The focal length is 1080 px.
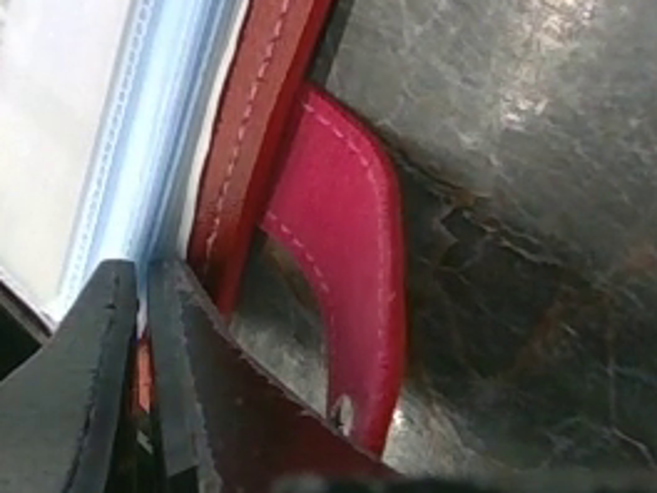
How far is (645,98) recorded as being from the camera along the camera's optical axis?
4.09 inches

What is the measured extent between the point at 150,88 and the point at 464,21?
0.040m

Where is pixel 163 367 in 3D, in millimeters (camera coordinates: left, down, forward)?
(16, 12, 105)

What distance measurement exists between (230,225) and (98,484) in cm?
6.5

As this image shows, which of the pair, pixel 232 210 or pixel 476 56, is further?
pixel 232 210

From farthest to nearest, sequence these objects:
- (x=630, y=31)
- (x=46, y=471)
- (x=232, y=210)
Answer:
(x=232, y=210)
(x=630, y=31)
(x=46, y=471)

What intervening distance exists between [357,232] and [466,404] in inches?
0.93

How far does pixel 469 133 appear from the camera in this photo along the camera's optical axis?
0.383ft

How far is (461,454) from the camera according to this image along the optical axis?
13.3 cm

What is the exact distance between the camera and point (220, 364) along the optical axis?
0.103 metres

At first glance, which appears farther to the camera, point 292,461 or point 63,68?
point 63,68

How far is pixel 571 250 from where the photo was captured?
0.114m

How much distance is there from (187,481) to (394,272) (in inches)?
1.99

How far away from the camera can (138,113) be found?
13.3cm

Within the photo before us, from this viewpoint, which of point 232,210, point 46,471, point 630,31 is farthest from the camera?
point 232,210

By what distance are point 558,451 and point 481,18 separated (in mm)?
48

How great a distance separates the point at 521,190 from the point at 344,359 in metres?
0.030

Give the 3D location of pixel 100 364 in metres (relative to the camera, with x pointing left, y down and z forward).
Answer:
(0.022, 0.011, 0.101)

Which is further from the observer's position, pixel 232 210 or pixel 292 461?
pixel 232 210

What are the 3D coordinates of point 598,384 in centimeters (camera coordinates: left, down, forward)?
(-2.7, 1.4, 11.8)

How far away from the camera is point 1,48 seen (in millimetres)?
146

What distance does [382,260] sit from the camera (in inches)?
4.85

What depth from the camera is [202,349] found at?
0.349 ft
